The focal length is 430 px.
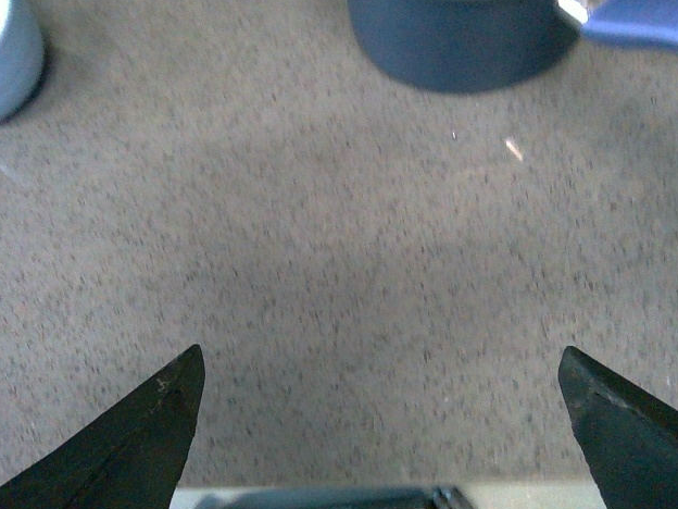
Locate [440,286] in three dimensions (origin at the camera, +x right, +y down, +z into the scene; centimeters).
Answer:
(5.8, 1.8, 24.9)

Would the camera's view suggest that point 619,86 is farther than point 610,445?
Yes

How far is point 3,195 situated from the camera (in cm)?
32.5

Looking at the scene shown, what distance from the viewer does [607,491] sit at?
0.085 metres

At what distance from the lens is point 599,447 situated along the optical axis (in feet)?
0.285

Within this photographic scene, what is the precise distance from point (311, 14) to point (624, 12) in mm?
207

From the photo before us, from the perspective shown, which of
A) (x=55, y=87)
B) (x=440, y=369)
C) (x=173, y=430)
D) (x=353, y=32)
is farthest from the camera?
(x=55, y=87)

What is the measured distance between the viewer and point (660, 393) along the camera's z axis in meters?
0.215

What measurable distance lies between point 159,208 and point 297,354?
14.1 cm

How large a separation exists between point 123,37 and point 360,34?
201 mm

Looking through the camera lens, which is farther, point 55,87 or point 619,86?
point 55,87

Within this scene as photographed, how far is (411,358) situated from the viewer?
240 millimetres

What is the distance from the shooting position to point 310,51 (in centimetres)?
31.1

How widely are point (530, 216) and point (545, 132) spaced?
5.6cm

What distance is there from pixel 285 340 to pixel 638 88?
10.30 inches

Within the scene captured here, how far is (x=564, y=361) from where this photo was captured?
9.9 centimetres

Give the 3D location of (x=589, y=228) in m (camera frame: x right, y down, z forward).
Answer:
(0.142, -0.014, 0.244)

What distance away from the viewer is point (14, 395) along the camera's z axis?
0.910 ft

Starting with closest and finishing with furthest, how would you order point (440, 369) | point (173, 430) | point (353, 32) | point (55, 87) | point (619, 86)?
point (173, 430) < point (440, 369) < point (619, 86) < point (353, 32) < point (55, 87)

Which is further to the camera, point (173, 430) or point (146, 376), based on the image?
point (146, 376)

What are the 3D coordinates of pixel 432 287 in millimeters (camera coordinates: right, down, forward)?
(54, 19, 249)

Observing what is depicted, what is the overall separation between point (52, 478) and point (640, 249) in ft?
0.896

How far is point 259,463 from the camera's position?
0.783 ft
